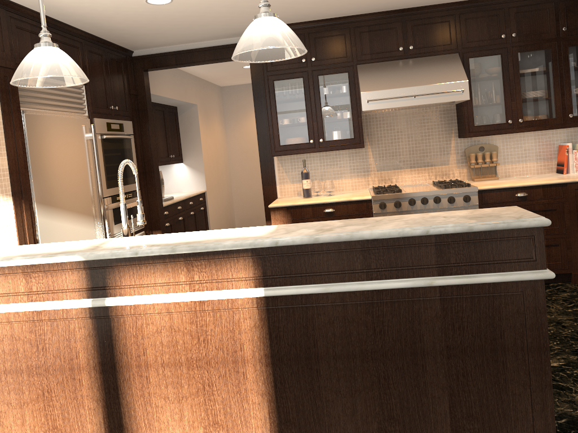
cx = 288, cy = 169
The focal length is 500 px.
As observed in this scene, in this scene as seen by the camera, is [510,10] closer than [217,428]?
No

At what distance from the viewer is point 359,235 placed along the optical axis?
1782mm

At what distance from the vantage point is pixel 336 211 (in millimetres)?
4519

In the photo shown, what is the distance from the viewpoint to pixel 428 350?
5.92ft

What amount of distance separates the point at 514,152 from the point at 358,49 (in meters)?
1.83

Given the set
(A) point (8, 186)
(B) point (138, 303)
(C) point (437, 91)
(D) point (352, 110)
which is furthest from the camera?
(D) point (352, 110)

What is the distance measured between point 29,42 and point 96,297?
7.97 feet

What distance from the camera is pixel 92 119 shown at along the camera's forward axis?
4338 millimetres

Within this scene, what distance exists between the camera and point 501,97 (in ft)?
15.0

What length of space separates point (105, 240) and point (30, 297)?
36cm

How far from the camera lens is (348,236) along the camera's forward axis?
1788 millimetres

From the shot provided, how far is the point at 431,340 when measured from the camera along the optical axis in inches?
70.9

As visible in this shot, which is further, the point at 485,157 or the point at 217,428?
the point at 485,157

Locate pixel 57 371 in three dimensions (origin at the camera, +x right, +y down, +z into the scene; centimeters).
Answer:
(-92, 81, 199)

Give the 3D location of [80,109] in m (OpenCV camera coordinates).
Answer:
(-1.77, -0.51, 4.22)

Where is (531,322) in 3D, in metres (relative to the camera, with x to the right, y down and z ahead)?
(0.85, 0.54, 1.75)

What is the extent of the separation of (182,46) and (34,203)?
7.96 feet

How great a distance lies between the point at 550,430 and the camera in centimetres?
176

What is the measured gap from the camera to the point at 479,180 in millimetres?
4790

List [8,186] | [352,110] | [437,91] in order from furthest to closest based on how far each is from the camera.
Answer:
1. [352,110]
2. [437,91]
3. [8,186]

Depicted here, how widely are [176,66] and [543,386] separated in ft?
14.8

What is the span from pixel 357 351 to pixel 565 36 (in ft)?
12.9

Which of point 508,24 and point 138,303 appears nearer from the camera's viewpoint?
point 138,303
